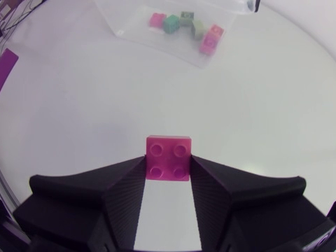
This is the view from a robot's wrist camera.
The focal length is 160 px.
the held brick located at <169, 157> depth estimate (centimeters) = 10
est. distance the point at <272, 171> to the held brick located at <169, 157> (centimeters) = 24
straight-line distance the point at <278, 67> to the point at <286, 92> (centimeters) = 6
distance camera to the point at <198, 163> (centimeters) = 8
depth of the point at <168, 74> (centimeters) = 28
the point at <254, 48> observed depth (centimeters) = 30
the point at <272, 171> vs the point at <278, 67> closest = point at <272, 171>
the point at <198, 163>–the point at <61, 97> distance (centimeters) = 33
